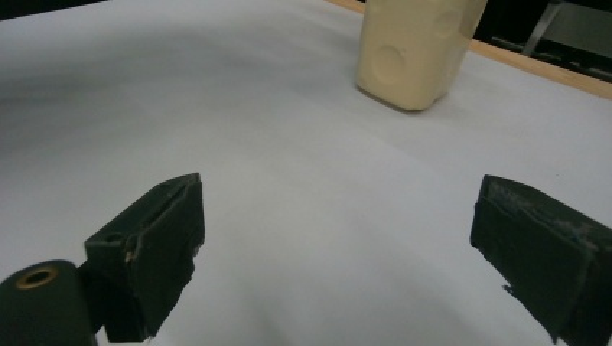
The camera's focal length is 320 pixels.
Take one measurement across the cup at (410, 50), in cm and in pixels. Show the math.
Real span ≈ 9.4 cm
Edge pixels: (359, 45), (464, 57)
Span in the image = sqrt((464 - 359)^2 + (57 - 45)^2) = 106 px
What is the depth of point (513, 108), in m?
0.31
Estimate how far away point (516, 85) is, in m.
0.34
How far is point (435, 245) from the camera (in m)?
0.20
